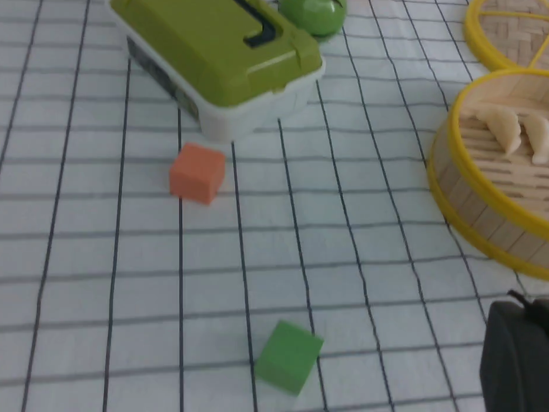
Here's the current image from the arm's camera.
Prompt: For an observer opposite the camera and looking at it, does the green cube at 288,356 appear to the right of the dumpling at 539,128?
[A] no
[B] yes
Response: [B] yes

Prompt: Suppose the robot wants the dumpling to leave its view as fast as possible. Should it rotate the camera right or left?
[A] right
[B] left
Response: [B] left

